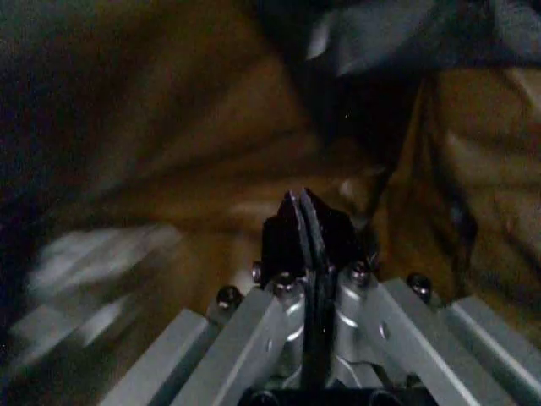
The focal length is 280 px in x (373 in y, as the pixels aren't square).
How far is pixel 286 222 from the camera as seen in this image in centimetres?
11.6
